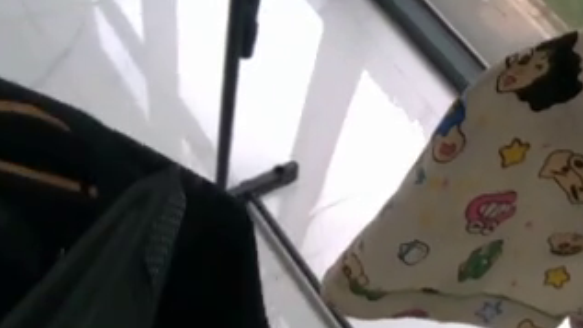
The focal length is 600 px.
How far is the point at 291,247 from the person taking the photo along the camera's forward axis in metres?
1.371

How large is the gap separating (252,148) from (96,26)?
563 mm

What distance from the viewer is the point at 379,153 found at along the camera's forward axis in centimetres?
158.7

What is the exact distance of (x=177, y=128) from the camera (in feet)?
5.062

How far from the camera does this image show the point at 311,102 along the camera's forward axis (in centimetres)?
165.3

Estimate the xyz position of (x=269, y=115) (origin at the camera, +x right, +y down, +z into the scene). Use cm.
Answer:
(-5.0, -13.0, 160.8)

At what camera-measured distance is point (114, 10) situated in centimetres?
175.1

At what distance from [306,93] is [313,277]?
1.874 feet

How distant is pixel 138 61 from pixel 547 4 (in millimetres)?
1097

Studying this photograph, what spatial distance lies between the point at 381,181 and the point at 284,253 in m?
0.336

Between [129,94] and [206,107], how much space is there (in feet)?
0.634

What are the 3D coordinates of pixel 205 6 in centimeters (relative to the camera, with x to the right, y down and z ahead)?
(-24.2, -45.9, 181.0)

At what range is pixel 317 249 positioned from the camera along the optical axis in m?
1.394

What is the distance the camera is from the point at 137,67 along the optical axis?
5.375ft

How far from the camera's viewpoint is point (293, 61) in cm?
173.2

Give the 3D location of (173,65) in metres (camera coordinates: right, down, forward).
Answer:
(-0.306, -0.264, 1.664)

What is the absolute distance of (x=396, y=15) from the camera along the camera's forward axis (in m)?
1.897
